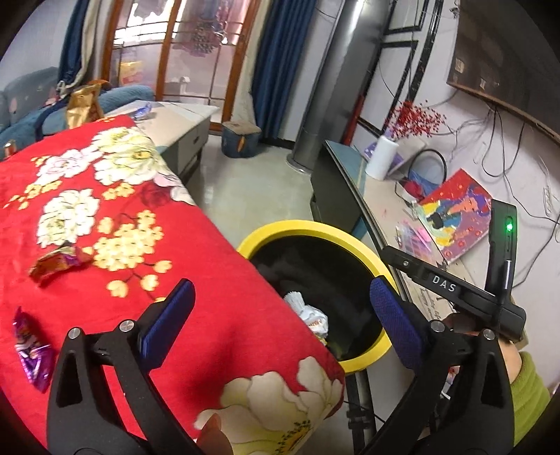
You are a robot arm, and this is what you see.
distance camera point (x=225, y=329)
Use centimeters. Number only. 15.4
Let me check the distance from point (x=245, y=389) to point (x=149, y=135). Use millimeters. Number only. 936
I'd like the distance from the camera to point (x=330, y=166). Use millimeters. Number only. 1044
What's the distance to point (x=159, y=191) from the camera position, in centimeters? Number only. 25.2
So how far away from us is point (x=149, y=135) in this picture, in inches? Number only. 28.7
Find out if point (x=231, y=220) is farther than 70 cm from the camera yes
